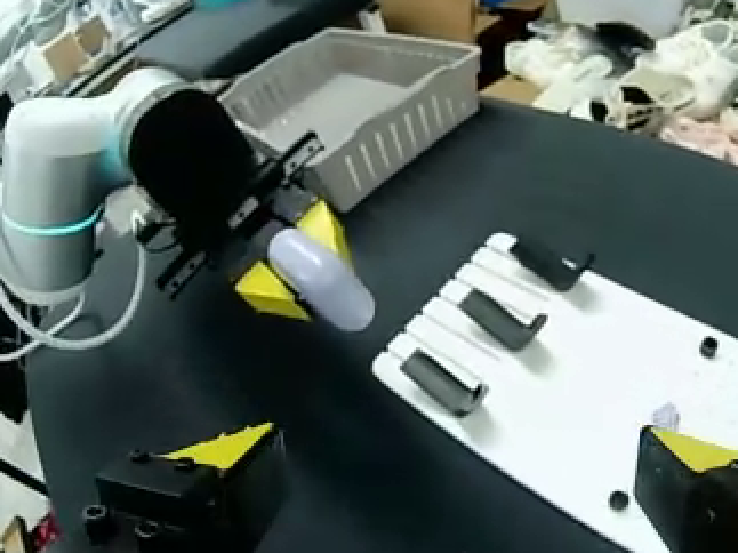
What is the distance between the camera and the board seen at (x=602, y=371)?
28.6 cm.
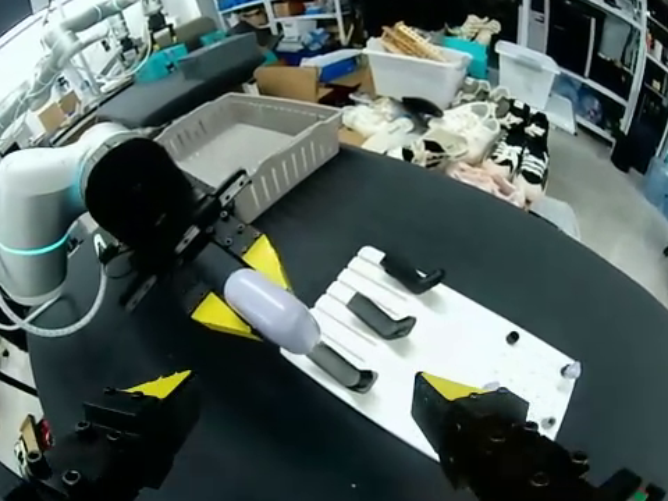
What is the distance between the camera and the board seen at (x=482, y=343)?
26.0 cm.
